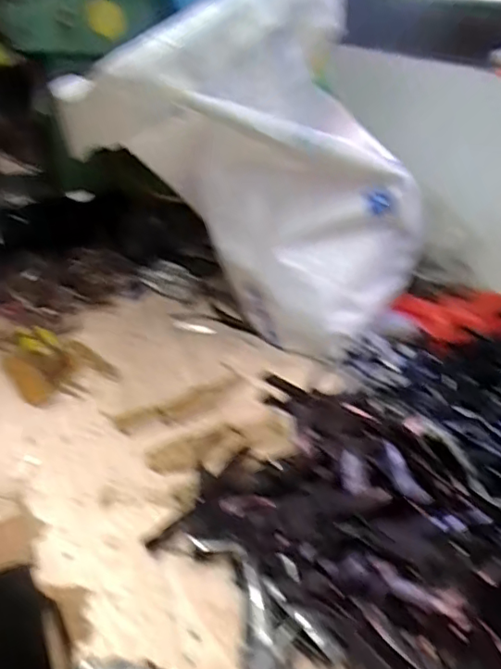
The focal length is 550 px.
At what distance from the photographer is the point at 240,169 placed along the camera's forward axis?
2.529ft

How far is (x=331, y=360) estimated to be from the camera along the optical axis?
0.818 metres

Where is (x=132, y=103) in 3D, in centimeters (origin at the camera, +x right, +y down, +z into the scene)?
(-13.2, -26.0, 62.6)

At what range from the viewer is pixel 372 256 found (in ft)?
2.561

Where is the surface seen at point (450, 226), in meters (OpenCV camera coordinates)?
(0.353, -0.190, 0.977)

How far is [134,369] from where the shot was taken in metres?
0.795

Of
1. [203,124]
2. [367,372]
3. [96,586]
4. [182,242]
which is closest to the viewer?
[96,586]

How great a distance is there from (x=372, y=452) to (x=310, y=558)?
0.533 feet

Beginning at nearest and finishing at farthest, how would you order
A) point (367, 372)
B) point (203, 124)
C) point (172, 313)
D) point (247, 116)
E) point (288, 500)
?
point (288, 500) → point (247, 116) → point (203, 124) → point (367, 372) → point (172, 313)

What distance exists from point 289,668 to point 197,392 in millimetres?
382

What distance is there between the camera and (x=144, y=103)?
2.051 ft

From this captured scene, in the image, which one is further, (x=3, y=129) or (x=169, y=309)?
(x=3, y=129)

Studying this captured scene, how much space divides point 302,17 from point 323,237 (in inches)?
11.04

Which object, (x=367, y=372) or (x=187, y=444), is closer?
(x=187, y=444)

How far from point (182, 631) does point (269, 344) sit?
46.5cm

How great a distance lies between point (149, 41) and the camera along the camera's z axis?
58.1cm

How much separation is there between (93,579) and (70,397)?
280 millimetres

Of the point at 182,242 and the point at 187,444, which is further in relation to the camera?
the point at 182,242

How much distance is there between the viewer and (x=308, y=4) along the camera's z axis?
612 millimetres

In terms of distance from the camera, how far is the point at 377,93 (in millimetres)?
1061

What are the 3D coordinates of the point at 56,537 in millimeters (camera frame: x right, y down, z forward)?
(-185, 194, 527)

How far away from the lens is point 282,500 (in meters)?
0.560

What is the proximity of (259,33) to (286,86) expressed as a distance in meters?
0.127
